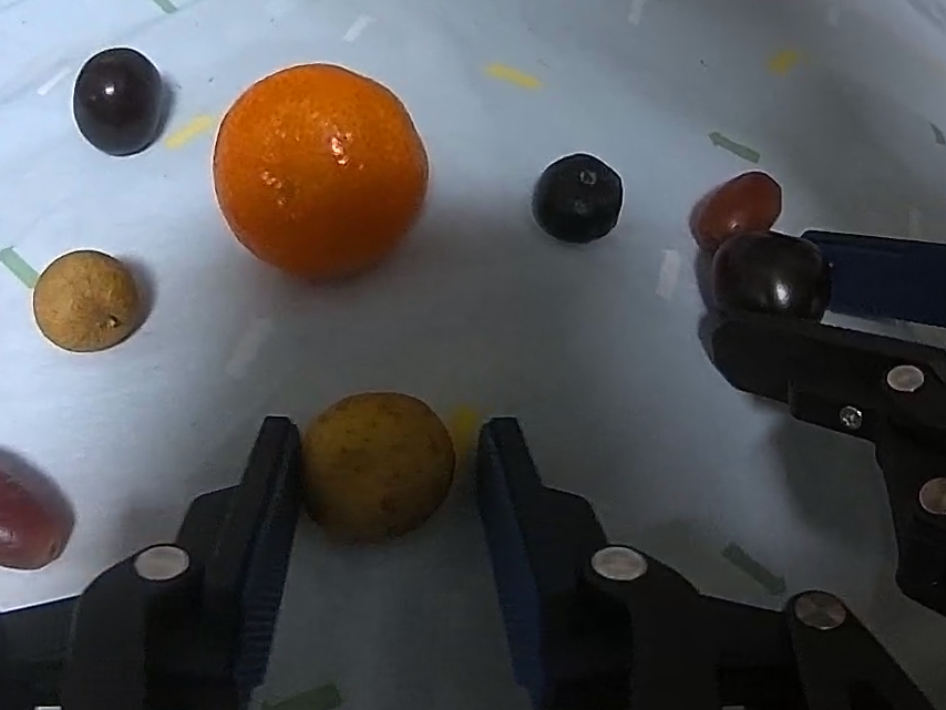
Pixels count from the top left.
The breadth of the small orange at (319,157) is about 42 mm.
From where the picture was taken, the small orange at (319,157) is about 127 mm away.
